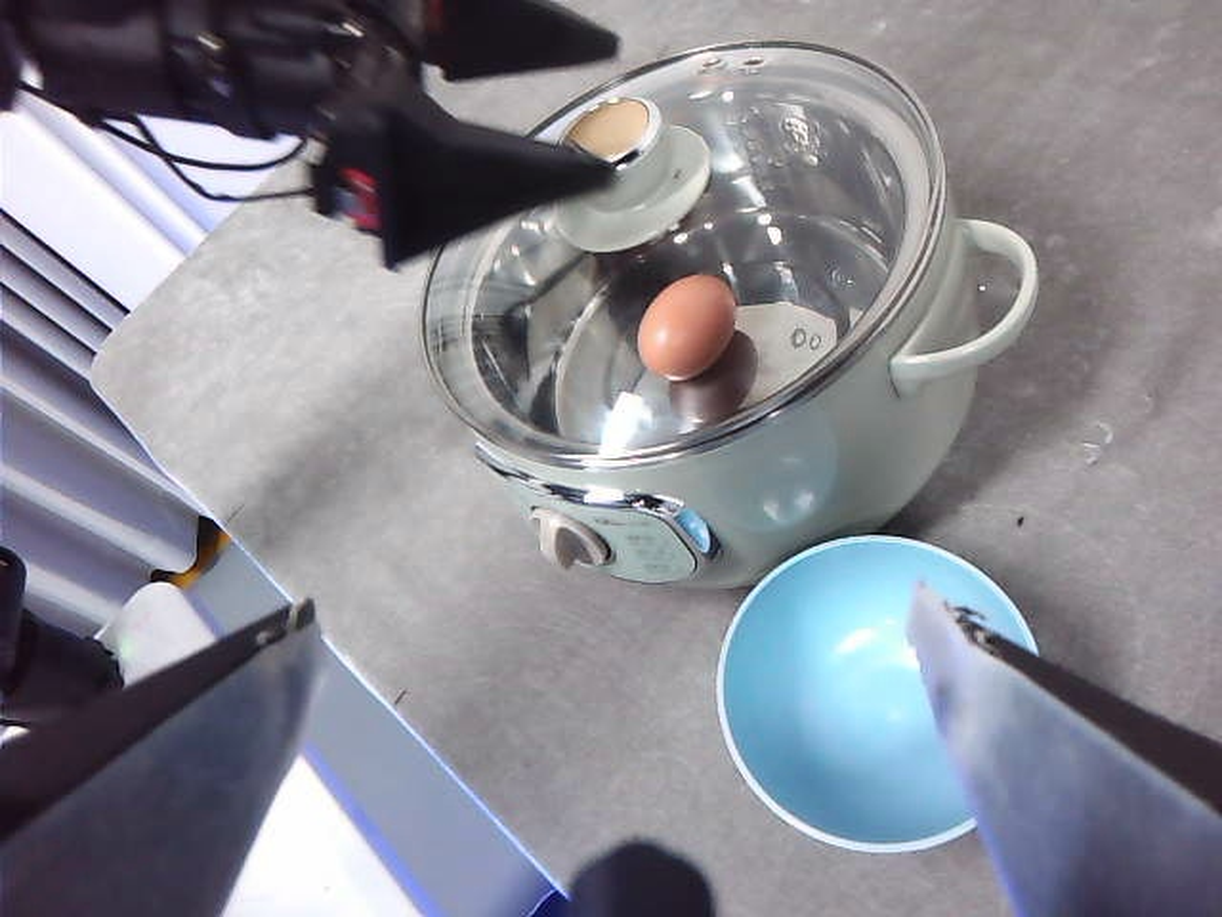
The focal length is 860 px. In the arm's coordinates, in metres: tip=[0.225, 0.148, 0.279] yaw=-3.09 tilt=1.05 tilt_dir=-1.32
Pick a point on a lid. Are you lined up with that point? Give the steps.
Lid: pixel (778, 167)
Where the gripper would land, going straight down: below the picture
Offset right in the picture: about 0.027 m
Offset up in the picture: about 0.313 m
Picture right, in the arm's axes = (cos(yaw), sin(yaw)) = (cos(-3.09), sin(-3.09)) = (-0.999, -0.052)
Picture up, in the arm's axes = (-sin(yaw), cos(yaw)) = (0.052, -0.999)
Move = offset right * picture right + offset up * picture up = 0.027 * (-0.999, -0.052) + 0.313 * (0.052, -0.999) = (-0.011, -0.314) m
New position = tip + move = (0.225, 0.148) + (-0.011, -0.314) = (0.214, -0.166) m
Distance to move = sqrt((-0.011)^2 + (-0.314)^2) = 0.314 m
Lined up (within 0.02 m)? 0.314 >= 0.02, so no
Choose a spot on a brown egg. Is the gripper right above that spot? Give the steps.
Brown egg: pixel (684, 333)
Where the gripper would land, going straight down: below the picture
Offset right in the picture: about -0.031 m
Offset up in the picture: about 0.239 m
Picture right, in the arm's axes = (cos(yaw), sin(yaw)) = (cos(-3.09), sin(-3.09)) = (-0.999, -0.052)
Picture up, in the arm's axes = (-sin(yaw), cos(yaw)) = (0.052, -0.999)
Move = offset right * picture right + offset up * picture up = -0.031 * (-0.999, -0.052) + 0.239 * (0.052, -0.999) = (0.043, -0.237) m
New position = tip + move = (0.225, 0.148) + (0.043, -0.237) = (0.268, -0.089) m
Distance to move = sqrt(0.043^2 + (-0.237)^2) = 0.241 m
Lined up (within 0.02 m)? 0.241 >= 0.02, so no
